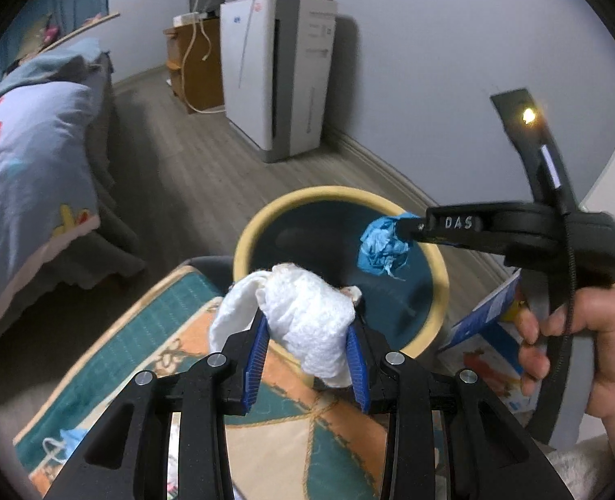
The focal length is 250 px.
**What's the camera-distance offset of the spot at pixel (222, 224) beyond the spot at pixel (310, 317)?**
53.6 centimeters

**Judging from the image, how far is the spot at pixel (140, 349) from the spot at pixel (417, 114)?**
76.8 centimeters

**What distance separates the spot at pixel (140, 349) from the camera?**
22.5 centimeters

**Let me know the depth of the spot at pixel (417, 114).**
56.4 centimeters

**depth from camera for the spot at pixel (437, 384)**
6.5 centimeters

**So which is further, the spot at pixel (138, 231) or the spot at pixel (456, 354)?**
the spot at pixel (138, 231)

**how far between the spot at pixel (456, 354) and the spot at pixel (222, 224)**
64.4 centimeters

